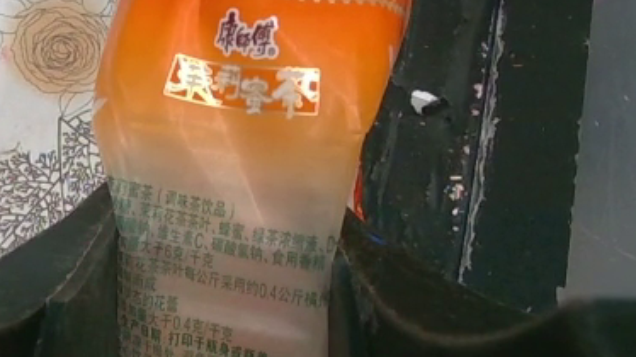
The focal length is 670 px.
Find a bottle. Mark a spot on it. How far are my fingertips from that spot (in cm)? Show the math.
Where the fingertips would meet: at (220, 182), depth: about 14.9 cm
Bottle: at (261, 17), depth: about 9.8 cm
Forward = object depth - fingertip depth = 9.8 - 14.9 = -5.1 cm
Right of the fingertips: about 0.6 cm
Down from the fingertips: about -3.0 cm
Total distance = sqrt(forward^2 + right^2 + down^2) = sqrt((-5.1)^2 + 0.6^2 + (-3.0)^2) = 5.9 cm
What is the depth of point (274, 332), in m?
0.097
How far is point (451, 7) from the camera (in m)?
0.332
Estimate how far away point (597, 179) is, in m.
0.330
